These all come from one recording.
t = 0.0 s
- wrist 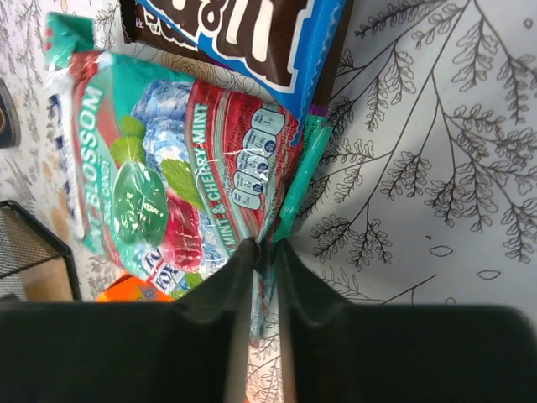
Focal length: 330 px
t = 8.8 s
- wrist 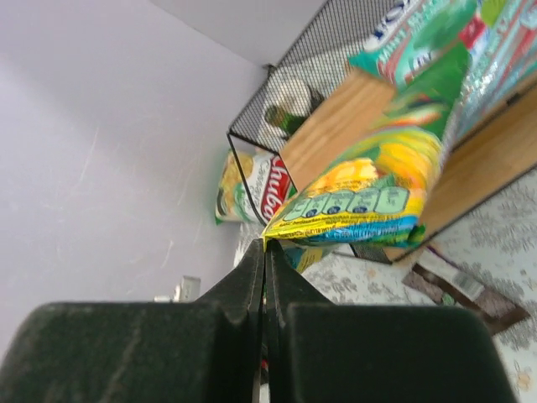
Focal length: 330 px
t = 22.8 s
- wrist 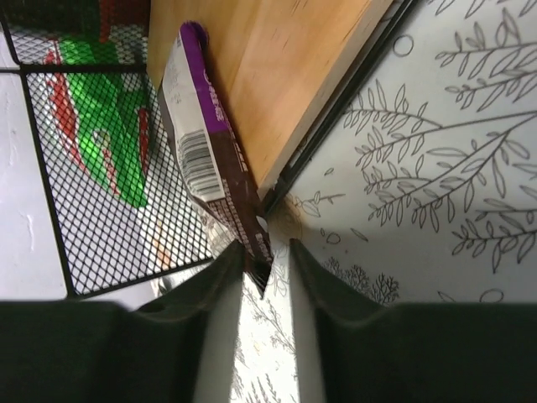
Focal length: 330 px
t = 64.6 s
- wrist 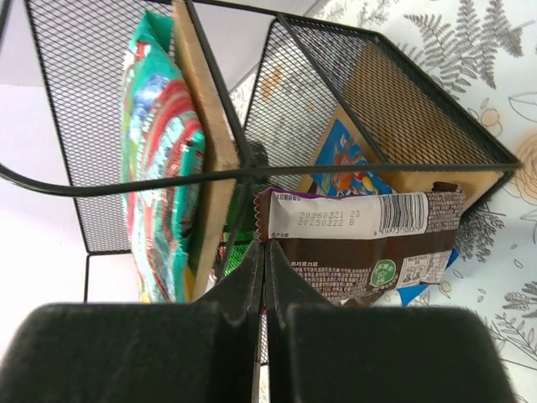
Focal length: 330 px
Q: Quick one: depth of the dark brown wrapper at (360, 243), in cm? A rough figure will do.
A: It's about 16cm away.
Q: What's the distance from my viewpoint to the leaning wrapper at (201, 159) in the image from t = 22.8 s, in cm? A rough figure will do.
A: Estimated at 14cm.
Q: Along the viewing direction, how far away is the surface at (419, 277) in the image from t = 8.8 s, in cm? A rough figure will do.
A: Its depth is about 43cm.
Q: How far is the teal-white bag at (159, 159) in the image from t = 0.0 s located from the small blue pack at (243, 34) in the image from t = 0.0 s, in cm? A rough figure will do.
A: Best guess: 6cm.
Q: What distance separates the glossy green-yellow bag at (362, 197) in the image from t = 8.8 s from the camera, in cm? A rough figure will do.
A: 14cm from the camera.
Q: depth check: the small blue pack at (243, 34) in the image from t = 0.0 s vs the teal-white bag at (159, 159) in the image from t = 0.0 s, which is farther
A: The teal-white bag is farther.
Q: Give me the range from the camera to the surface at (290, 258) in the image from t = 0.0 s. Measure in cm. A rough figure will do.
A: About 12cm.
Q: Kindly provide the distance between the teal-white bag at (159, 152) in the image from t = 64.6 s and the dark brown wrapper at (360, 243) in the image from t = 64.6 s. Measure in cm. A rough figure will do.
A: About 10cm.
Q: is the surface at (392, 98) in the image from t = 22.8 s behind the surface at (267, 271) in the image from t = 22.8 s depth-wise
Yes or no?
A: no
